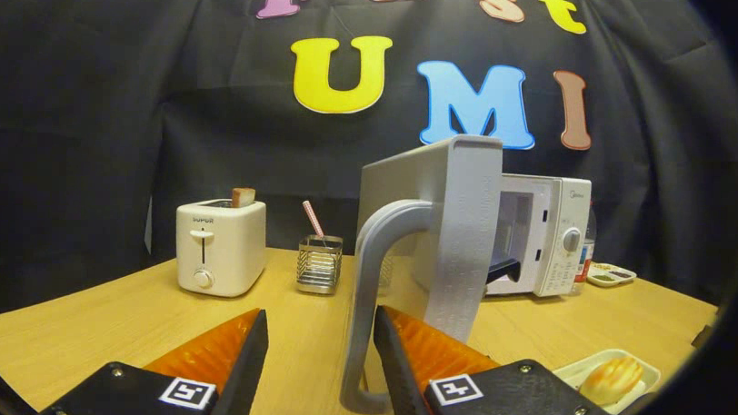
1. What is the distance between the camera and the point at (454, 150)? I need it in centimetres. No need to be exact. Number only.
13
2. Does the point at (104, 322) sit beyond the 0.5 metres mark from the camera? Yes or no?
no
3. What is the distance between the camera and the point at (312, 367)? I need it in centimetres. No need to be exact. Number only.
29
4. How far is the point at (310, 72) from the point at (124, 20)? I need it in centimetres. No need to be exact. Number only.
68
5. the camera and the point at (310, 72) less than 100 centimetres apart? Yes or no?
yes
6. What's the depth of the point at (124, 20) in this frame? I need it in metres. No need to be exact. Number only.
0.50
